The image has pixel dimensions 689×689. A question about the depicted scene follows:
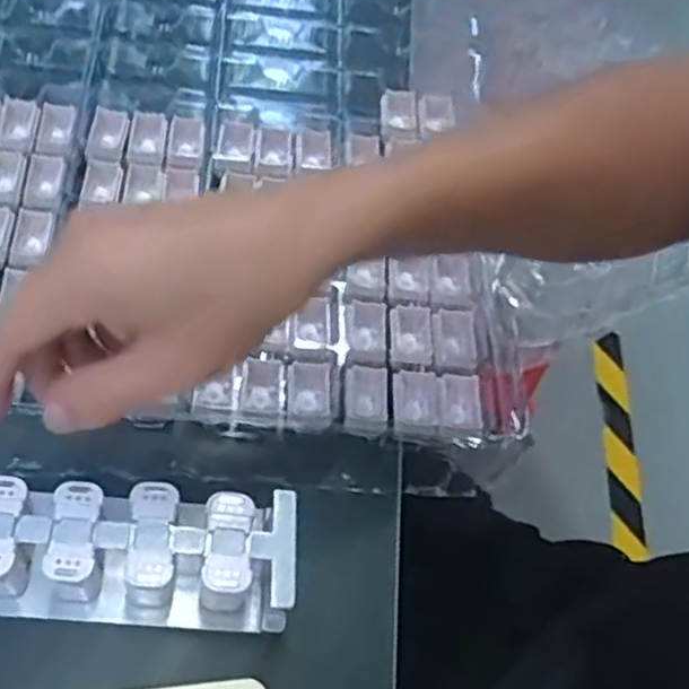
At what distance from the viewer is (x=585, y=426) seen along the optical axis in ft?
4.348

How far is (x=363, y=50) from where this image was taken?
1.860 ft

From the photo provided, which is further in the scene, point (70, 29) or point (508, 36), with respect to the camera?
point (508, 36)

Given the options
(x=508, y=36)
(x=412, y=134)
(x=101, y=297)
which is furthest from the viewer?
(x=508, y=36)

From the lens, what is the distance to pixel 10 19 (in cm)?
53.2

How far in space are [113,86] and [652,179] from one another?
0.335 m

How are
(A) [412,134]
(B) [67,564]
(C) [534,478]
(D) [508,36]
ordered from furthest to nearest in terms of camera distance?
1. (C) [534,478]
2. (D) [508,36]
3. (A) [412,134]
4. (B) [67,564]

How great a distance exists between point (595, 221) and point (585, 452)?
3.316 ft

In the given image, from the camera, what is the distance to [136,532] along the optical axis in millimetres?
315

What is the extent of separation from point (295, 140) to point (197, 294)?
24.7cm

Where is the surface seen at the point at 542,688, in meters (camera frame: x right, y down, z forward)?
(0.095, 0.167, 0.379)

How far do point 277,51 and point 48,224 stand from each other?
8.79 inches

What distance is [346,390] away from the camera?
41.4 cm

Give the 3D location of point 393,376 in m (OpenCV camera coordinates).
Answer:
(0.025, 0.018, 0.421)

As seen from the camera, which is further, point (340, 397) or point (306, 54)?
point (306, 54)

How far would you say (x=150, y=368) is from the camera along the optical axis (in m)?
0.282

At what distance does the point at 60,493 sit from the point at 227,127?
0.899 ft

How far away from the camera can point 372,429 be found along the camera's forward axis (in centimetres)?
40.4

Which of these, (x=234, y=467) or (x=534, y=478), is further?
(x=534, y=478)

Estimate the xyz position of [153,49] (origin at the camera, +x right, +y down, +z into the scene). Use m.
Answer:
(-0.129, -0.195, 0.527)

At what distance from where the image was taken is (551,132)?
338mm

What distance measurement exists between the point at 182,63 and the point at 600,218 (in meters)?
0.298

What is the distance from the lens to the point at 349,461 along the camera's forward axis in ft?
1.298
